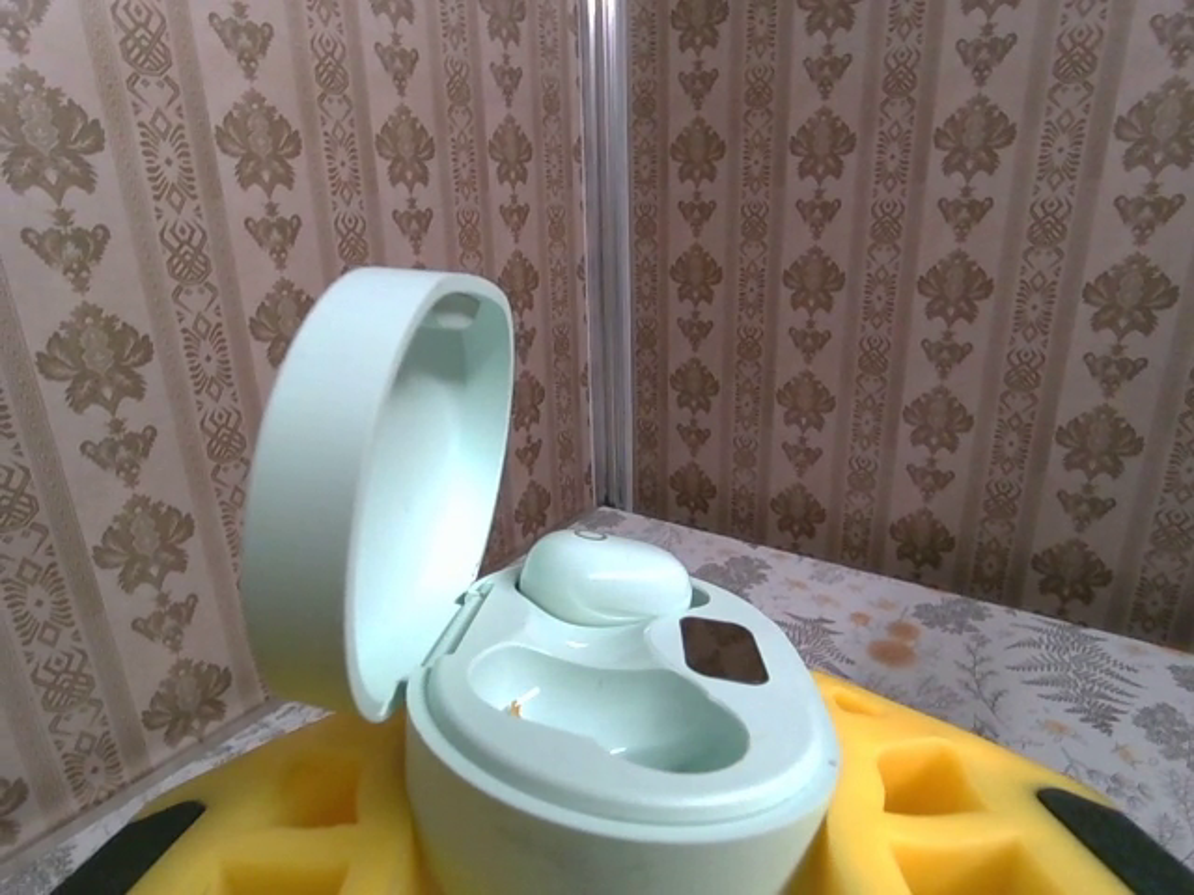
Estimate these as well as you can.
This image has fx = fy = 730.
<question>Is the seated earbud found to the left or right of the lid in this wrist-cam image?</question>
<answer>Right.</answer>
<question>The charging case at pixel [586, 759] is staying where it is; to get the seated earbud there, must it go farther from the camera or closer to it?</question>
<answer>Closer.</answer>
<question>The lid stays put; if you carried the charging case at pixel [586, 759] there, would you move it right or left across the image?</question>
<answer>Left.</answer>
